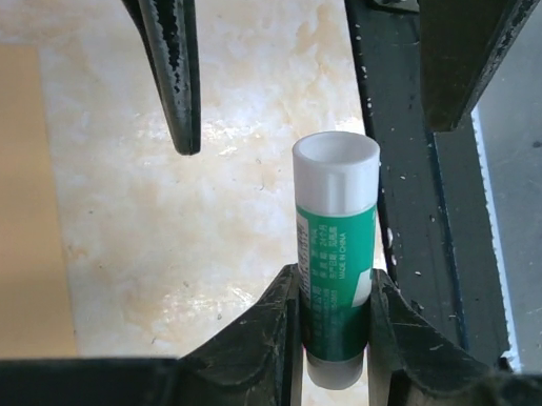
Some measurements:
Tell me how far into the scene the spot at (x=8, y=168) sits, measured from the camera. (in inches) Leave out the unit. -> 9.7
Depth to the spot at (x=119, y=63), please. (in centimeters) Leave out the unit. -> 28.0
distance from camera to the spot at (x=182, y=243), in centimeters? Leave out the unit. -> 27.7
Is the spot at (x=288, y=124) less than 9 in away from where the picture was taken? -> no
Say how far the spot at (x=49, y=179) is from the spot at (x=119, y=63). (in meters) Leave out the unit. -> 0.078
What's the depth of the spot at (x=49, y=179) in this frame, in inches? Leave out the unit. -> 10.0
